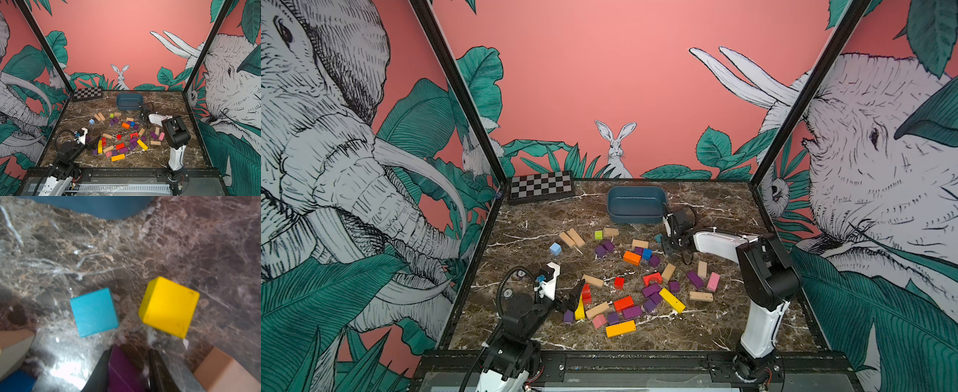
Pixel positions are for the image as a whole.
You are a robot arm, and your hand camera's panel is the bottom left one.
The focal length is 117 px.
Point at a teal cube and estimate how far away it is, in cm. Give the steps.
Pixel: (94, 312)
Edge pixels: (74, 318), (115, 306)
Size in pixels = √((115 − 74)² + (318 − 306)²) = 43 px
True size ≈ 3.1 cm
Distance from the camera = focal length × true size / size in pixels = 117 × 3.1 / 43 = 8.4 cm
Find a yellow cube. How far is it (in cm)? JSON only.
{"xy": [169, 307], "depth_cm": 7.4}
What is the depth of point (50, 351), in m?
0.099
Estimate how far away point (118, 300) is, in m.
0.102
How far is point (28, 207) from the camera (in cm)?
10.1
